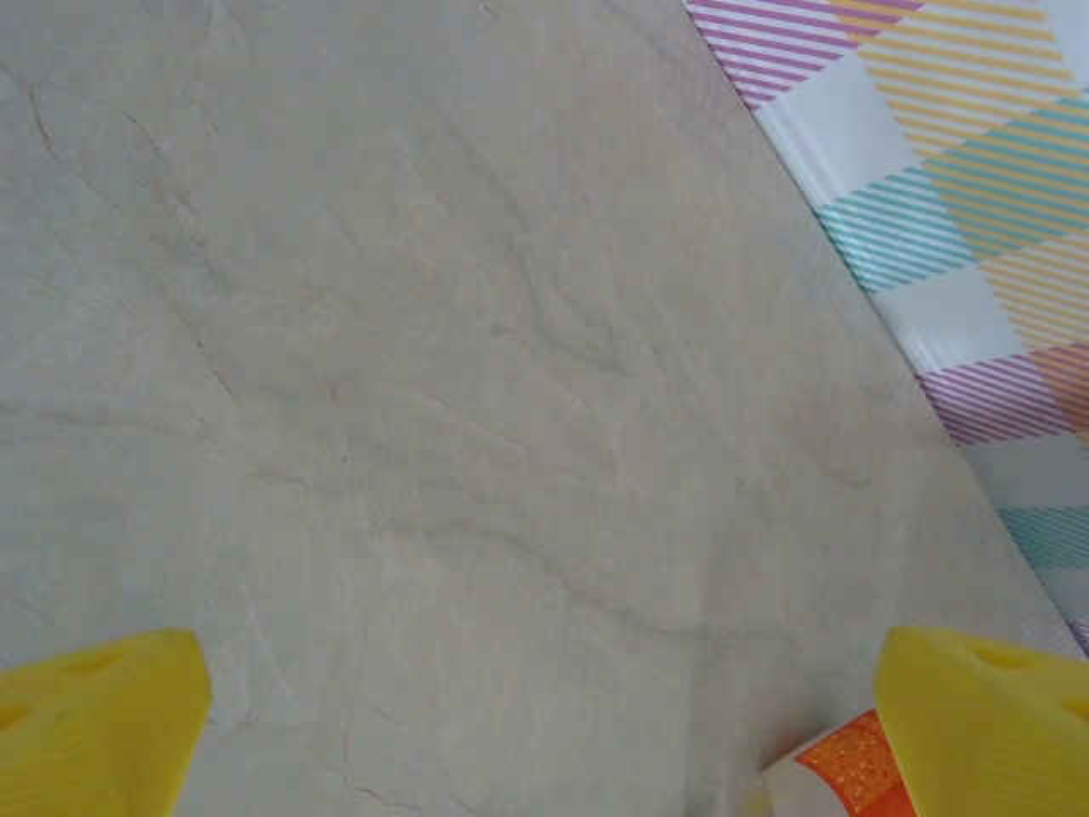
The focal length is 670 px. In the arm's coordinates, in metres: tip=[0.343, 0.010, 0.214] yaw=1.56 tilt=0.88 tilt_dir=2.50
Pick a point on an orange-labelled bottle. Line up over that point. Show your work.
Orange-labelled bottle: pixel (843, 775)
Going straight down, the gripper lands at: (230, 599)
Gap right in the image ≈ 0.301 m
Gap up in the image ≈ -0.100 m
Image right, in the arm's axes = (cos(yaw), sin(yaw)) = (cos(1.56), sin(1.56)) = (0.011, 1.000)
Image up, in the arm's axes = (-sin(yaw), cos(yaw)) = (-1.000, 0.011)
Move = gap right · image right + gap up · image up = 0.301 · (0.011, 1.000) + (-0.100) · (-1.000, 0.011) = (0.103, 0.300) m
Target = tip + move = (0.343, 0.010) + (0.103, 0.300) = (0.446, 0.310) m
Distance to move = √(0.103² + 0.300²) = 0.317 m
Lined up before moving (within 0.02 m)? 0.317 ≥ 0.02, so no
